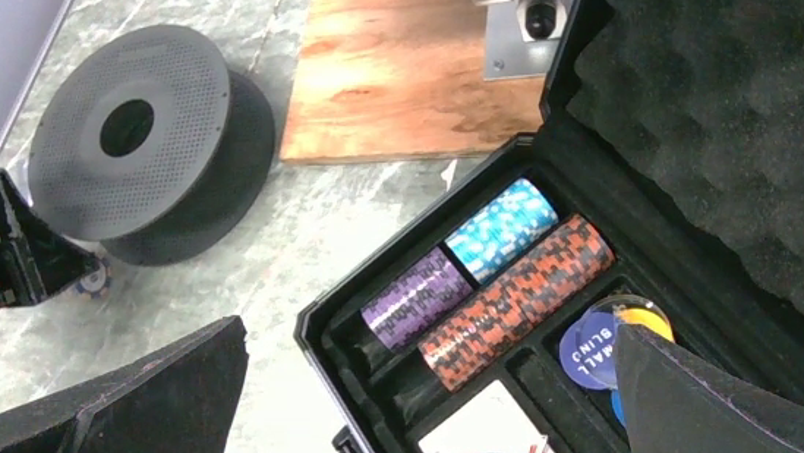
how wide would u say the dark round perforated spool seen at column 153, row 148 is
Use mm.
180mm
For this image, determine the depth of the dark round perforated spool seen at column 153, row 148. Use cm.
50cm
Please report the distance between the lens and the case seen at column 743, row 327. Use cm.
34cm
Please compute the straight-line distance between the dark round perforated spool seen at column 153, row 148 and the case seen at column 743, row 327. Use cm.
44cm
